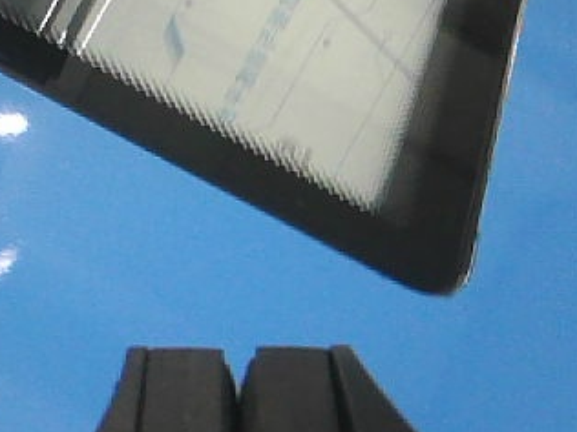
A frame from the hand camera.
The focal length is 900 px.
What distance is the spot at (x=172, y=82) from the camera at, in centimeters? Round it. 25 centimeters
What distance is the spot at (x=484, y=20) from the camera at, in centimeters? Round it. 28 centimeters
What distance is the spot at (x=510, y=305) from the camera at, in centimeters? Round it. 29 centimeters
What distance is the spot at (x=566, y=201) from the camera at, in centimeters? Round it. 31 centimeters
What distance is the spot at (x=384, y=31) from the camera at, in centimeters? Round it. 27 centimeters
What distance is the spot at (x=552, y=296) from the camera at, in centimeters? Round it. 30 centimeters
